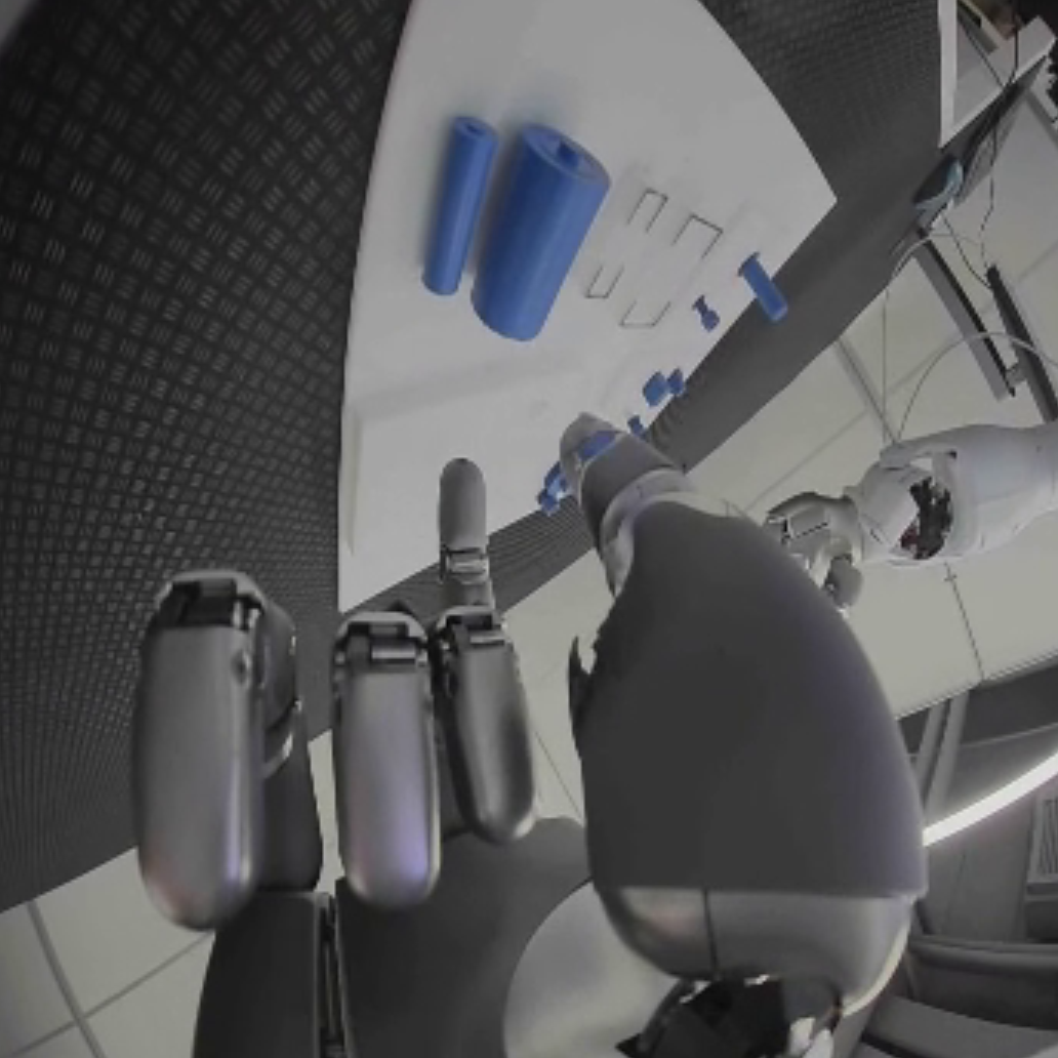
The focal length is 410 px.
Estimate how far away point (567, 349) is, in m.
0.238
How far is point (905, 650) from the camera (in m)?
1.171
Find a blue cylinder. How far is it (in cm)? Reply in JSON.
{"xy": [552, 198], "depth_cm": 10.7}
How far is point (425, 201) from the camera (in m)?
0.111
